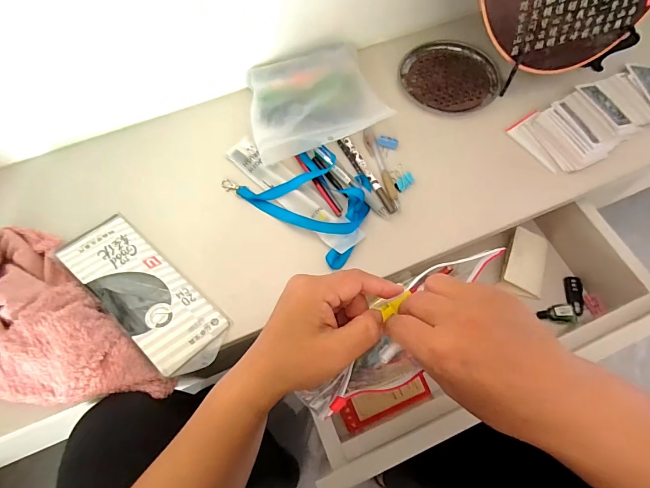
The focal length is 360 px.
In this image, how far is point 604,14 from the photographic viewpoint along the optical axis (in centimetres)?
48.0

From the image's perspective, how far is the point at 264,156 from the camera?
483 millimetres

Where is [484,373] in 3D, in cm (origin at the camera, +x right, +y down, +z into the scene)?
(9.2, 7.5, 20.9)

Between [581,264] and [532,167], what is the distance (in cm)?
20.3

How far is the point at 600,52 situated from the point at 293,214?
50.1 cm

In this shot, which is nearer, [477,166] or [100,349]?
[100,349]

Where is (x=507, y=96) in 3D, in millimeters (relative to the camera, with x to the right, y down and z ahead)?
(269, -217, 535)

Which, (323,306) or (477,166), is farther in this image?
(477,166)

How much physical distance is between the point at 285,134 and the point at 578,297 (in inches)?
19.61

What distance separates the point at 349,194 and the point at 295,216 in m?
0.075

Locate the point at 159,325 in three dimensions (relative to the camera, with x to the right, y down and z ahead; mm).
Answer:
(-181, 88, 395)

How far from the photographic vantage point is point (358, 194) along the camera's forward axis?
45.9 centimetres

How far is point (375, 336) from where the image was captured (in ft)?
0.835

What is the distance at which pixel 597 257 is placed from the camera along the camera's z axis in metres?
0.560

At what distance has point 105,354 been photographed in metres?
0.373

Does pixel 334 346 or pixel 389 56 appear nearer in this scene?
pixel 334 346

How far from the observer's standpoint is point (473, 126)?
1.718 ft

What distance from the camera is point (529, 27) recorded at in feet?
1.512

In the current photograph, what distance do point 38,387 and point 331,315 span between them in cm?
34.0

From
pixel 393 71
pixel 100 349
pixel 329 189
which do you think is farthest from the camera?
pixel 393 71

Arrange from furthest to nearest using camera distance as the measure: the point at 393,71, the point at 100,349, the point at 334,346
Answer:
1. the point at 393,71
2. the point at 100,349
3. the point at 334,346

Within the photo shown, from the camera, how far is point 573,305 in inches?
21.57

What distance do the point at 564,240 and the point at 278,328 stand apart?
0.534 metres
